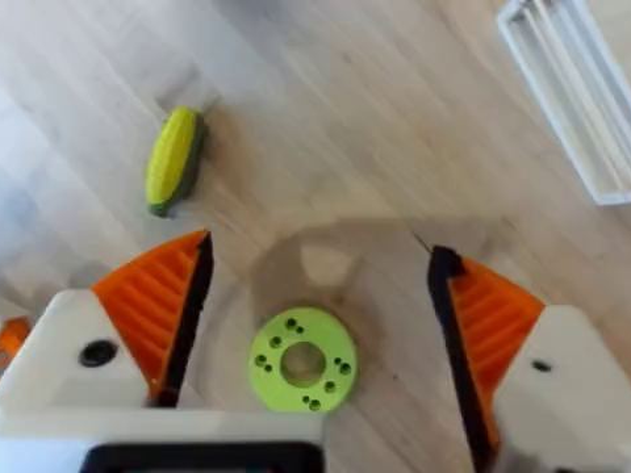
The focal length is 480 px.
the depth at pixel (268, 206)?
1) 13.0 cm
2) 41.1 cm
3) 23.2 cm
2)
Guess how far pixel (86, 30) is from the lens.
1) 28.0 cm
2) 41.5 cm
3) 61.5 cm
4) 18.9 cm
2)
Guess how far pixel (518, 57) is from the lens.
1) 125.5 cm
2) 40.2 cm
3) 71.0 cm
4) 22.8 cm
2)
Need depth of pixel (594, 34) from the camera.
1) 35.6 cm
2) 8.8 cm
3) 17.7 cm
1)
